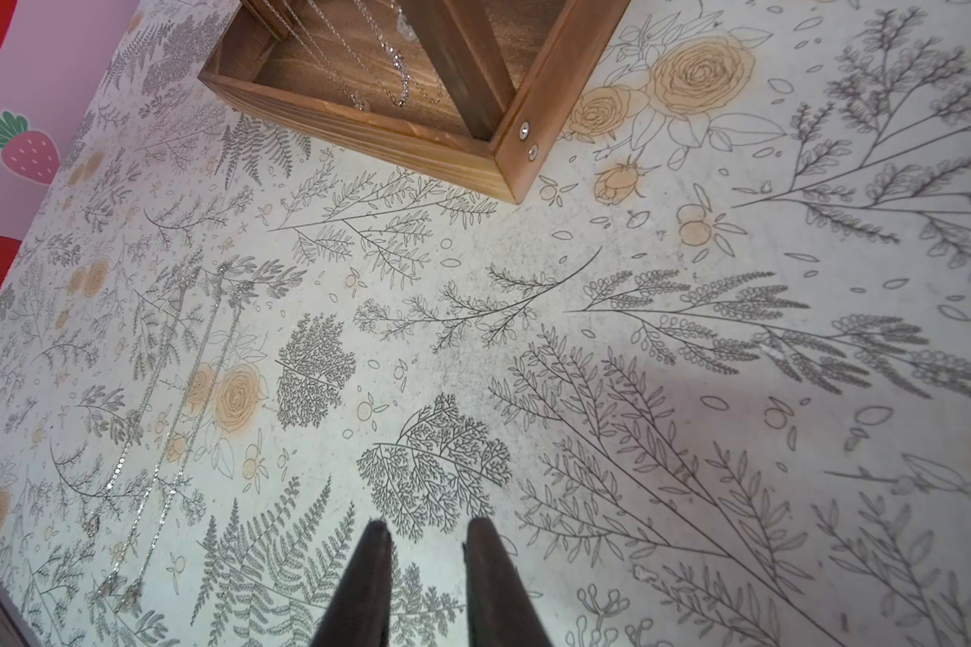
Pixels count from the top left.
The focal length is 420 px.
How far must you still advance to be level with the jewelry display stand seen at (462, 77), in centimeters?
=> Around 12.0 cm.
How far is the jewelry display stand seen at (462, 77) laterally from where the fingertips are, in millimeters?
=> Right: 13 mm.
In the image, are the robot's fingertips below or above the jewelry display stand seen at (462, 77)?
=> Below.
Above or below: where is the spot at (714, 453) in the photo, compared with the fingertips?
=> Above.
